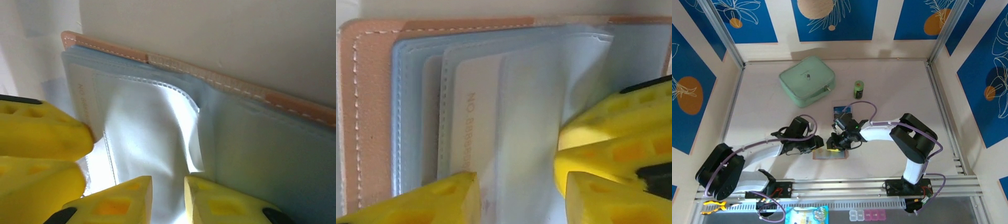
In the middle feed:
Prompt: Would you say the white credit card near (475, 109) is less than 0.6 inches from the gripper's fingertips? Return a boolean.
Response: False

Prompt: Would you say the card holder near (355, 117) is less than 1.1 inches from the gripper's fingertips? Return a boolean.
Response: False

